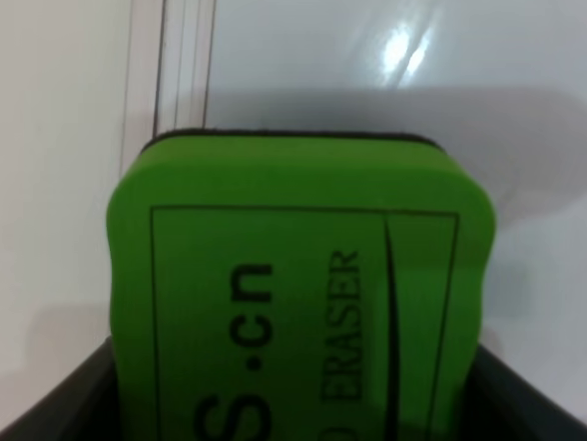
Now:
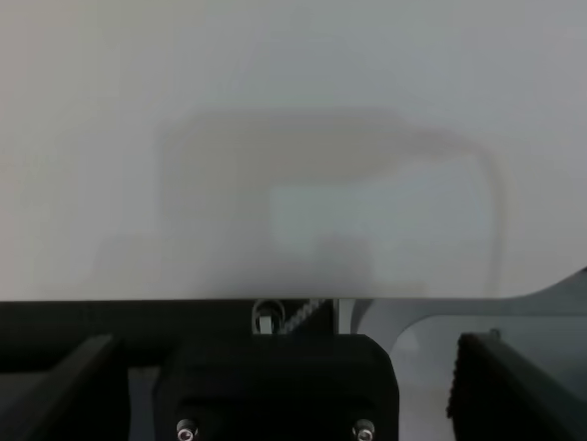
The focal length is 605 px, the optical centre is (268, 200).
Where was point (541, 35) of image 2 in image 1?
out of view
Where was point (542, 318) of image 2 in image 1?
out of view
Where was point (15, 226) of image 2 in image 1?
out of view
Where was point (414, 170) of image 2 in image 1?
out of view
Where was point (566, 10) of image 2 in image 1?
out of view
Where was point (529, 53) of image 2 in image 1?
out of view
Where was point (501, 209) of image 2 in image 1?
out of view
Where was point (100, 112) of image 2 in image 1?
out of view
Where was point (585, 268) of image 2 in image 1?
out of view
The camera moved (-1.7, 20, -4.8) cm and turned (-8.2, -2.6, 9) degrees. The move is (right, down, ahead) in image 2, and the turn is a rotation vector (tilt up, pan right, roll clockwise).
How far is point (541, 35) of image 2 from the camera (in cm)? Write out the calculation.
In image 1: out of view, so can't triangulate
Depth by eye ~ 24.4 cm
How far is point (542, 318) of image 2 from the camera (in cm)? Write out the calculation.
In image 1: out of view, so can't triangulate
Depth by eye ~ 40.6 cm
